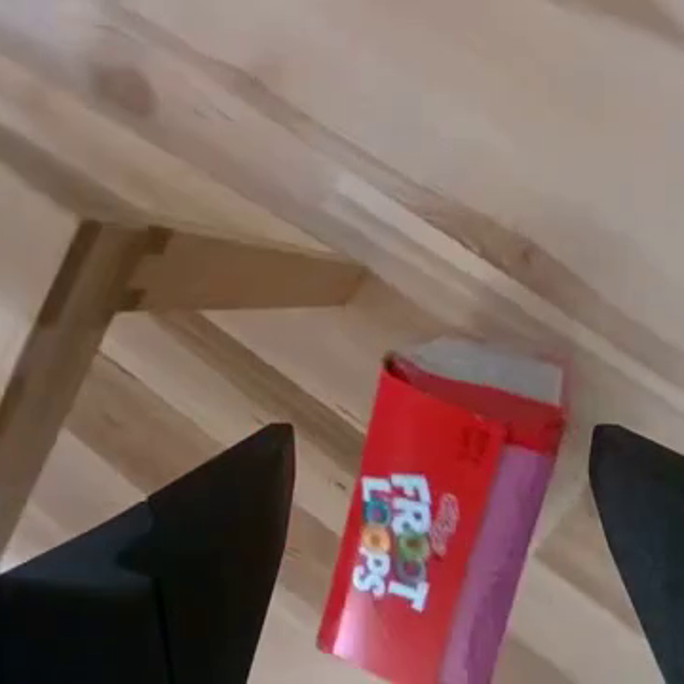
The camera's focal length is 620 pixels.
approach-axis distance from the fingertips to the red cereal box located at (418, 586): 0.030 m.
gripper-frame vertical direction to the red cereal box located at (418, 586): Down.
